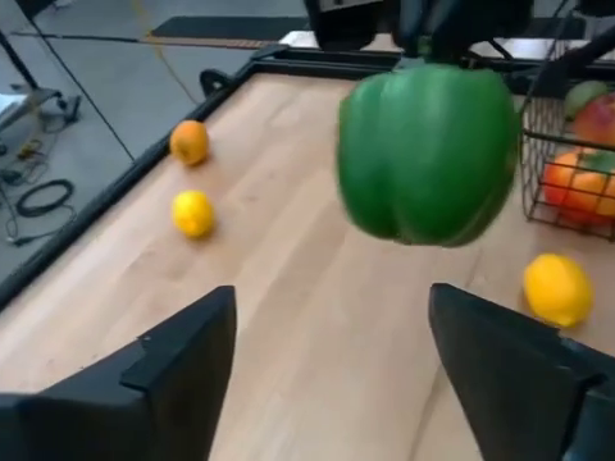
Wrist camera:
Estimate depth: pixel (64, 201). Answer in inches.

85.6 in

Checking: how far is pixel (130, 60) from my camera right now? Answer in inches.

135.1 in

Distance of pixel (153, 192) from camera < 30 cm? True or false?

false

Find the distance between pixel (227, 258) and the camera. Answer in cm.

49.8 cm

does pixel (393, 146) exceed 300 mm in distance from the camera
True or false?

false

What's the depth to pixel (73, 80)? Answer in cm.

319.6 cm

